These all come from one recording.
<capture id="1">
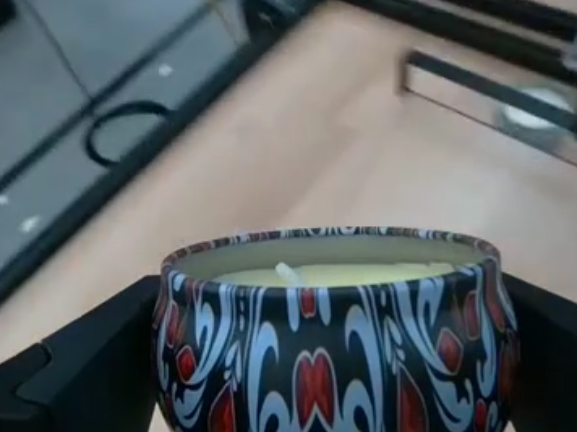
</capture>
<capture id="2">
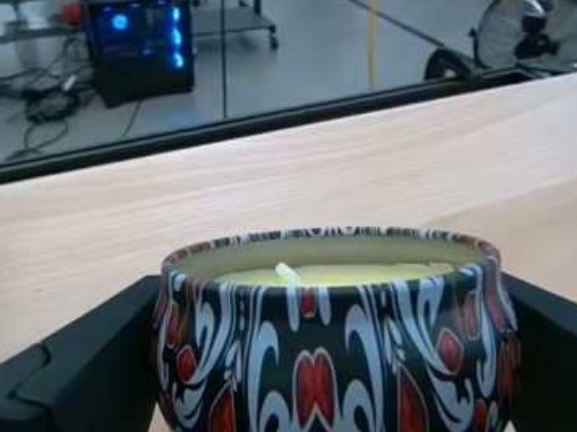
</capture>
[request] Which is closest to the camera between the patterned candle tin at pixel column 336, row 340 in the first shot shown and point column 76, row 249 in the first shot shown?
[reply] patterned candle tin at pixel column 336, row 340 in the first shot shown
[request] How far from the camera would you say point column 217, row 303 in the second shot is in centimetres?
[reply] 6.9
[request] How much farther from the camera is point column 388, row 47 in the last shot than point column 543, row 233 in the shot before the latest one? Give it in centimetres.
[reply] 249.1
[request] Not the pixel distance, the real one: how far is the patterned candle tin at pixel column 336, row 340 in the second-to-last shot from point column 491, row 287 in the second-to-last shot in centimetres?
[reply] 2.8
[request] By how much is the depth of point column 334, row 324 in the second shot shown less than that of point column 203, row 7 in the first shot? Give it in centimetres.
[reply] 190.9
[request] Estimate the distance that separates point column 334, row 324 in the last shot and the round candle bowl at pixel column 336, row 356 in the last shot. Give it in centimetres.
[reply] 0.4
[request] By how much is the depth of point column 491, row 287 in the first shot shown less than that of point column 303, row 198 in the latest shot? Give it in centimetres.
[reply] 12.0
